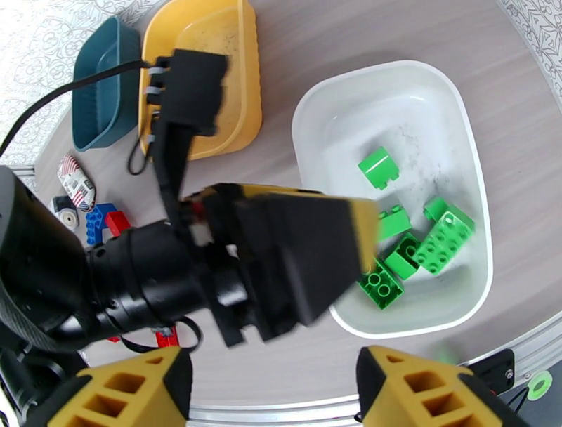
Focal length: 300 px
- how far to strafe and how far to raise or lower to aim at the yellow container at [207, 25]
Measure in millimetres. Number only. Use signs: + is left and up.
= 108, 171
- Current distance from fingertips to the white tray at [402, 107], in millimetres? Number only.
= 283
- Forward gap along the gripper's axis between gripper tips and the yellow container, in millimetres? Number only.
= 388
